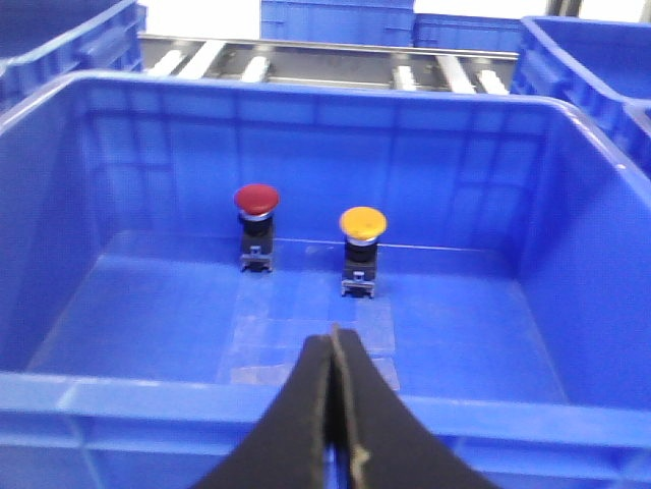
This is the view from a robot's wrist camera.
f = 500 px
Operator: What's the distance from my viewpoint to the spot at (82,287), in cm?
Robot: 41.8
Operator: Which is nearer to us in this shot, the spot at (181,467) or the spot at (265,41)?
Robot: spot at (181,467)
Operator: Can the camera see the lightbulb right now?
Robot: Nope
